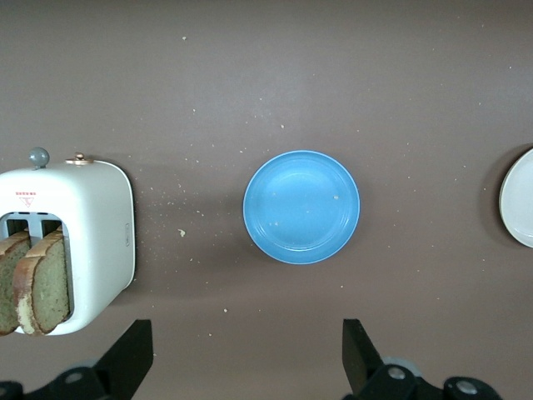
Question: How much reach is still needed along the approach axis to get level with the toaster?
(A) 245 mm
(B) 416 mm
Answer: (A)

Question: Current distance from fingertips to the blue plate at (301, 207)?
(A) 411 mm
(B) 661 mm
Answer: (A)

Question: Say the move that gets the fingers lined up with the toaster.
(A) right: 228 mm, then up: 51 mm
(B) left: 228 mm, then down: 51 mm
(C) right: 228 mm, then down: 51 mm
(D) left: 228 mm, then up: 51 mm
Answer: (D)

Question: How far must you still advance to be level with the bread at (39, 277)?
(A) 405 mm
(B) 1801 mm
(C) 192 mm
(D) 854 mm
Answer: (C)

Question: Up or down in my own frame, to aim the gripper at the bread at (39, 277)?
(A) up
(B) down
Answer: (B)

